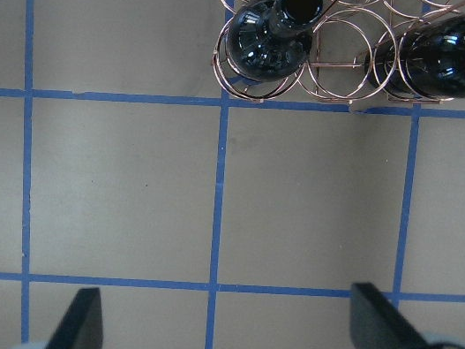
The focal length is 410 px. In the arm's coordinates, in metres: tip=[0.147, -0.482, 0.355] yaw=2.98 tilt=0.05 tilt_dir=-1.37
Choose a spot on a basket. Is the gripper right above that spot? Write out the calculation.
Basket: at (332, 95)
Spot straight below the gripper: (208, 176)
Gap right in the image ≈ 0.140 m
Gap up in the image ≈ 0.095 m
Image right, in the arm's axes = (cos(yaw), sin(yaw)) = (cos(2.98), sin(2.98)) = (-0.987, 0.161)
Image up, in the arm's axes = (-sin(yaw), cos(yaw)) = (-0.161, -0.987)
Move = gap right × image right + gap up × image up = 0.140 × (-0.987, 0.161) + 0.095 × (-0.161, -0.987) = (-0.153, -0.071) m
Target = tip + move = (0.147, -0.482) + (-0.153, -0.071) = (-0.006, -0.553) m
Distance to move = √((-0.153)² + (-0.071)²) = 0.169 m
Lined up (within 0.02 m)? 0.169 ≥ 0.02, so no
